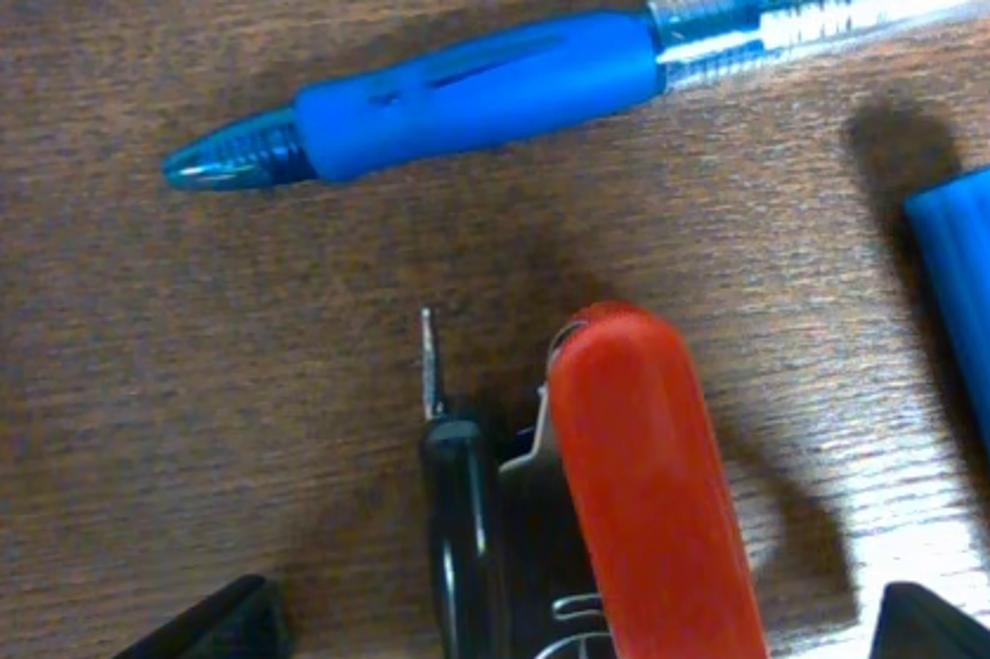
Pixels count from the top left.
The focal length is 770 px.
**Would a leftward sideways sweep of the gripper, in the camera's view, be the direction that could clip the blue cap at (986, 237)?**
no

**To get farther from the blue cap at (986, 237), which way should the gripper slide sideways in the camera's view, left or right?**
left

